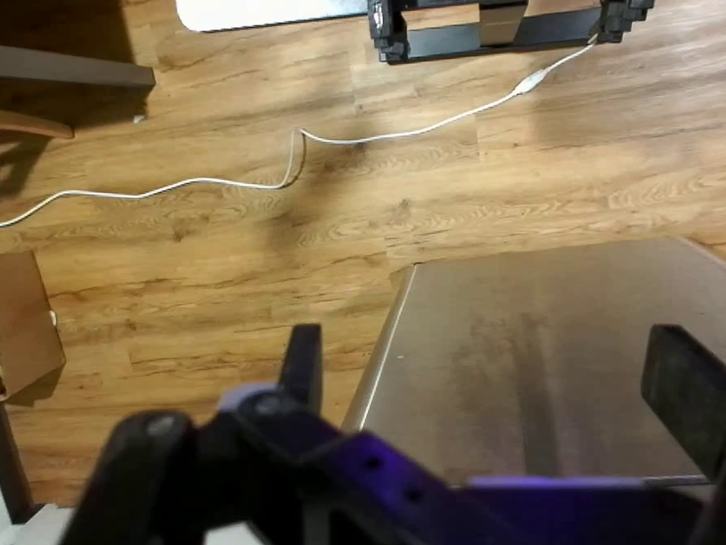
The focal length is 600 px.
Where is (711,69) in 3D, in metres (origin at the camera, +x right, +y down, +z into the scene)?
(0.941, -0.547, 1.617)

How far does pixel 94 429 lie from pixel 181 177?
44.49 inches

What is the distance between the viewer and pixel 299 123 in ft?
6.218

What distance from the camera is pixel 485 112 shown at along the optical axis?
1.761 metres

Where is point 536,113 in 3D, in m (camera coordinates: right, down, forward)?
(0.502, -0.459, 1.732)

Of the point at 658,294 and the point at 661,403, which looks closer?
the point at 661,403

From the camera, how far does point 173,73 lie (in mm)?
1951

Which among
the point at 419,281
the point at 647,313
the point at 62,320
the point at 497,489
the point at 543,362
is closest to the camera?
the point at 497,489

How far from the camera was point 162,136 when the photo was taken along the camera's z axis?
79.40 inches

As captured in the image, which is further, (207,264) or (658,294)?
(207,264)

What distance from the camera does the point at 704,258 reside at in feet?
4.548

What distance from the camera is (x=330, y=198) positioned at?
1.932 meters

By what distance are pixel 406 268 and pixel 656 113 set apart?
0.843 metres

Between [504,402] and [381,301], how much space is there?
1.180 metres

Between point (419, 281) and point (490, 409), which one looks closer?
point (490, 409)

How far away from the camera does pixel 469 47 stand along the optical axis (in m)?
1.680

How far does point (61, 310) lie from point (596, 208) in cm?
194.4

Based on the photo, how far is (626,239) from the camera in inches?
69.48

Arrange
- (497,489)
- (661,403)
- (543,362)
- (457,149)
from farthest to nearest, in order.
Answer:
(457,149) > (543,362) > (661,403) > (497,489)

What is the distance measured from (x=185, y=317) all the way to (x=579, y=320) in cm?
150.9

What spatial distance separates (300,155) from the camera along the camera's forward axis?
75.56 inches

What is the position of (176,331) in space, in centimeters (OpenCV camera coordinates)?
(-68.6, 21.8, 220.8)

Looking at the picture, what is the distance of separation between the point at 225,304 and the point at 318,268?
0.382 meters
